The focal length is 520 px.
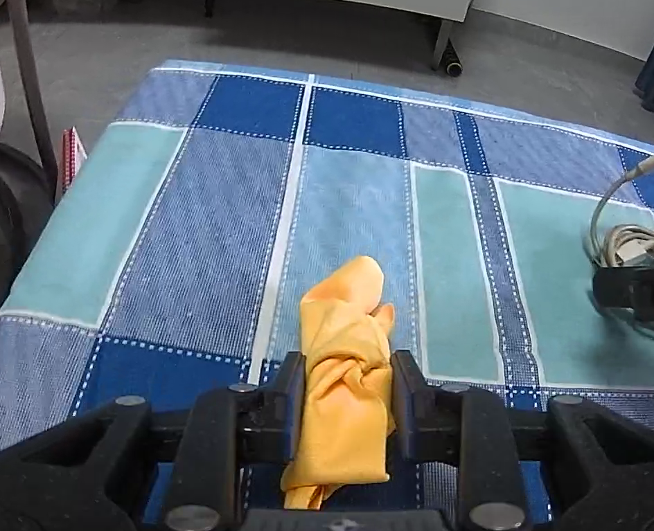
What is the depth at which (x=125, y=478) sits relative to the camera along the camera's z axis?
7.6 cm

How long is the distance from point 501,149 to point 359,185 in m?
0.10

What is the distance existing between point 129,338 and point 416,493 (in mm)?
109

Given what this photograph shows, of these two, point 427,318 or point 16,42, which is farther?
point 16,42

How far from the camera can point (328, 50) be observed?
111.7 centimetres

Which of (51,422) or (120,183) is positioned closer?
(51,422)

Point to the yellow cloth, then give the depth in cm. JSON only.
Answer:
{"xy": [346, 362], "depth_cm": 14.1}

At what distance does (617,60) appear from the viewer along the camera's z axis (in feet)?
4.50

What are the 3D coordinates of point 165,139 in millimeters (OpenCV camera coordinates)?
(-82, -63, 249)

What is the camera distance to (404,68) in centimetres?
112.0

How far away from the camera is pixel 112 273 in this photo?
19.1cm

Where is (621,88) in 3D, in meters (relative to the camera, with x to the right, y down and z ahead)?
(0.875, -0.528, 1.310)

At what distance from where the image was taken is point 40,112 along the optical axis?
21.41 inches

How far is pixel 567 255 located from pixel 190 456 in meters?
0.21

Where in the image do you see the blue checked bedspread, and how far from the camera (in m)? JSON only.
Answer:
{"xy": [211, 223], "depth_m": 0.216}

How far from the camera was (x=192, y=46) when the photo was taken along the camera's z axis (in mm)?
1055

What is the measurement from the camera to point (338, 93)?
0.30m

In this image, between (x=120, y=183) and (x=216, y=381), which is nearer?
(x=216, y=381)

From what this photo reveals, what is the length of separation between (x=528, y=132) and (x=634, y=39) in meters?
1.46
